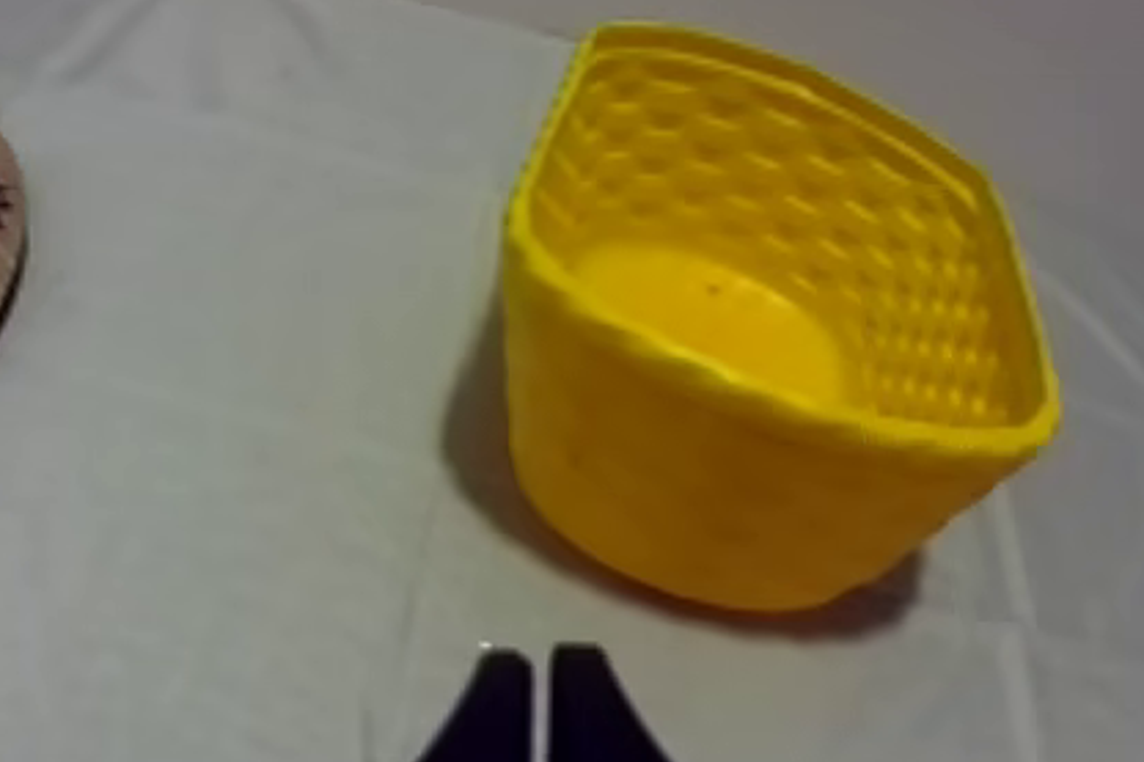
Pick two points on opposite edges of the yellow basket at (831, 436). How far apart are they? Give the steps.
Actual size: about 15.8 cm
Opposite edges: (506, 227), (1027, 459)
Size in the image = sqrt((1027 - 506)^2 + (459 - 227)^2) = 570 px
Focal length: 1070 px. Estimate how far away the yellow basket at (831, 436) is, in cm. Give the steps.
Distance from the camera = focal length * actual size / size in the image = 1070 * 15.8 / 570 = 29.7 cm
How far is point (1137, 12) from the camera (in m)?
0.569
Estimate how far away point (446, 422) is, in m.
0.372
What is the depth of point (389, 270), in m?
0.418
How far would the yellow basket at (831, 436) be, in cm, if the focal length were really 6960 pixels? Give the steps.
Distance from the camera = focal length * actual size / size in the image = 6960 * 15.8 / 570 = 192.9 cm
